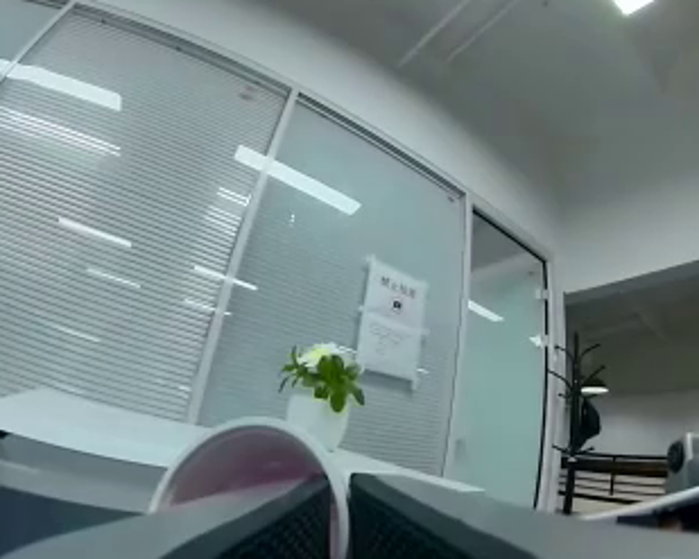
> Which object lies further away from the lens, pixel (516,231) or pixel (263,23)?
Pixel (516,231)
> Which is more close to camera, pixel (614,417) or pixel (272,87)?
Pixel (272,87)
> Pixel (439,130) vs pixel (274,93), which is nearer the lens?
Pixel (274,93)
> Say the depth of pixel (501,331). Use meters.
1.93 m
